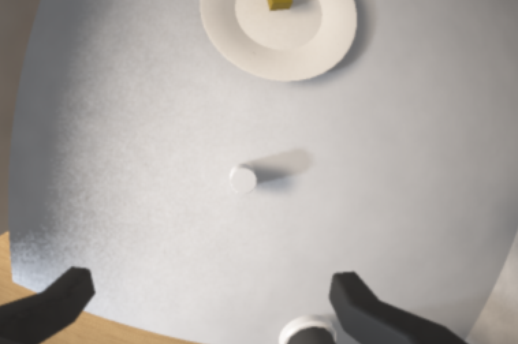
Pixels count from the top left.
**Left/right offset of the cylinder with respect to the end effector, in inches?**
0.8 in to the right

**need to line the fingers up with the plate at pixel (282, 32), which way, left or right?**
Right

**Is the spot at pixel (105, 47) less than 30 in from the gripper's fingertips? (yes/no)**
Yes

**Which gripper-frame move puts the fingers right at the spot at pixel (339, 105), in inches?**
5.6 in to the right, then 3.0 in up, then 10.7 in forward

